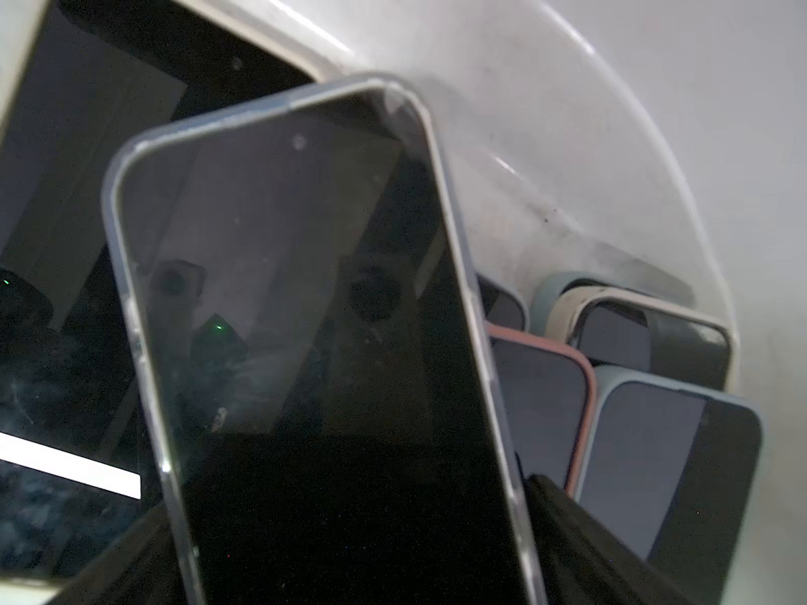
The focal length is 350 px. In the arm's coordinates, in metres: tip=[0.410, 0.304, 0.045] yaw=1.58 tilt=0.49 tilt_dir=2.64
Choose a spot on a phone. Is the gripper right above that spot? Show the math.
Phone: pixel (676, 436)
Where the gripper would land: (352, 473)
Error right in the picture ~ 0.116 m
Error up in the picture ~ 0.006 m
Picture right, in the arm's axes = (cos(yaw), sin(yaw)) = (cos(1.58), sin(1.58)) = (-0.009, 1.000)
Picture up, in the arm's axes = (-sin(yaw), cos(yaw)) = (-1.000, -0.009)
Move = error right * picture right + error up * picture up = 0.116 * (-0.009, 1.000) + 0.006 * (-1.000, -0.009) = (-0.007, 0.116) m
Target = tip + move = (0.410, 0.304) + (-0.007, 0.116) = (0.403, 0.420) m
Length of the move = sqrt((-0.007)**2 + 0.116**2) = 0.116 m
Lined up (within 0.02 m)? 0.116 >= 0.02, so no
